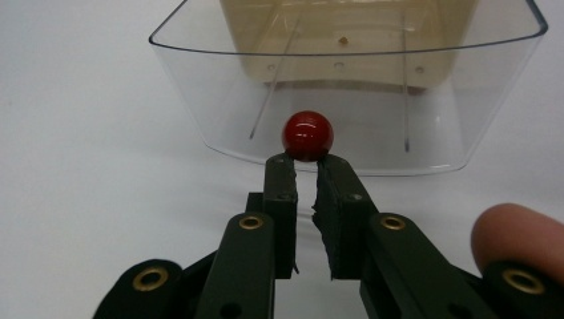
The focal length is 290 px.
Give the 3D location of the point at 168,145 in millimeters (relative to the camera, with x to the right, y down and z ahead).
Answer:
(-78, -9, 200)

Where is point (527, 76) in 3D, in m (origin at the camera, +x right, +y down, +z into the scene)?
(0.151, -0.051, 0.177)

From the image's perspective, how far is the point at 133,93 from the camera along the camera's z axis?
241 millimetres

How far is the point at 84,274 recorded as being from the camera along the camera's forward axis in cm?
15.7

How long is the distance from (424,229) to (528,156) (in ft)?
0.228

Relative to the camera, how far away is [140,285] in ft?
0.181

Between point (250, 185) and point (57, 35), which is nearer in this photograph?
point (250, 185)

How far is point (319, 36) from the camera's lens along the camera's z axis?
245 millimetres

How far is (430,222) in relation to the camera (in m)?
0.139

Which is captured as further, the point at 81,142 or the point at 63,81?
the point at 63,81

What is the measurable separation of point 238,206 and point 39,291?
4.62 inches

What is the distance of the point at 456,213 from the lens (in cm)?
13.9

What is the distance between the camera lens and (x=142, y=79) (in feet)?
0.819

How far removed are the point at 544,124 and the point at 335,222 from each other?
0.156 m

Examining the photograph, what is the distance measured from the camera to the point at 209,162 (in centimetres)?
18.4

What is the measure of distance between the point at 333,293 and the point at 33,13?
489mm

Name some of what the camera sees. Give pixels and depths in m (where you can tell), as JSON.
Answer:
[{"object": "red knob", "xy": [307, 134], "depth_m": 0.096}, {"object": "clear drawer", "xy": [200, 85]}]

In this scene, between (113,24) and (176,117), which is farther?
(113,24)
